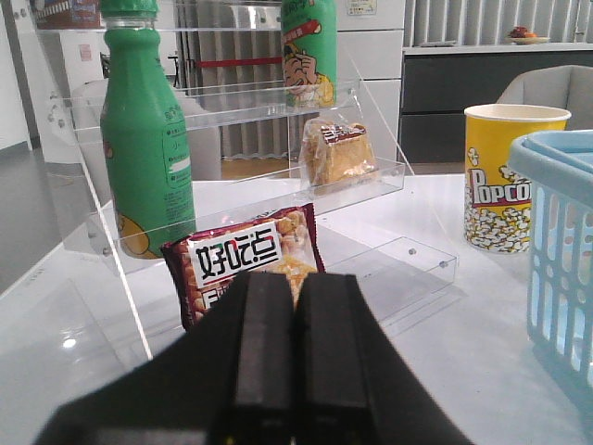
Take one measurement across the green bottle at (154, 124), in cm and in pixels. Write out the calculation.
True size ≈ 6.2 cm
Edge pixels: (102, 132), (184, 121)
Size in the image = sqrt((184 - 102)^2 + (132 - 121)^2) = 83 px
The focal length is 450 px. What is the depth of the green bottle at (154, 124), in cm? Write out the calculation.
Depth = focal length * true size / size in the image = 450 * 6.2 / 83 = 33.6 cm
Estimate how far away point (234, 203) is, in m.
0.807
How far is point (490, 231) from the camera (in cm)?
58.9
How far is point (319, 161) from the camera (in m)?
0.499
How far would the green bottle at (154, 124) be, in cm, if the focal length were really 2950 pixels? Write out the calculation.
Depth = focal length * true size / size in the image = 2950 * 6.2 / 83 = 220.4 cm
